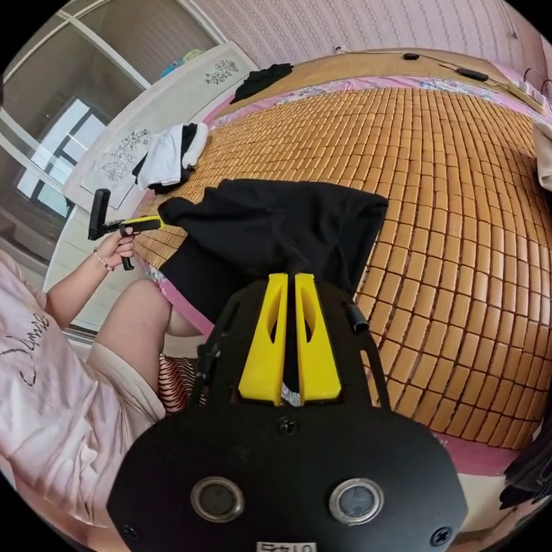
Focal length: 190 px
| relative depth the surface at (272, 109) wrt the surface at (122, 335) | 0.280 metres |
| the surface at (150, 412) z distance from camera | 0.289 metres |
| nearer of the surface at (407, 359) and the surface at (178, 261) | the surface at (407, 359) |
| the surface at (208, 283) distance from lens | 0.364 metres |
